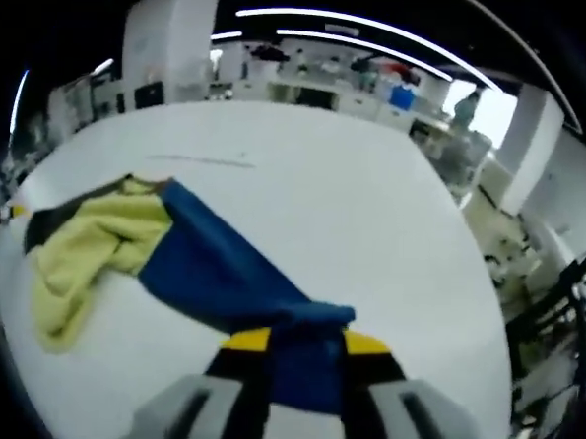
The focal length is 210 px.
Q1. Please give distance of the surface at (x=178, y=112) from the surface at (x=175, y=157). (in inches)
A1. 21.1 inches

Q2. how far between the surface at (x=185, y=256) and the blue sleeve @ (x=215, y=271)
(in inches)
A2. 1.6 inches

Q3. Let me know the depth of the blue sleeve @ (x=215, y=271). (in inches)
A3. 7.7 inches

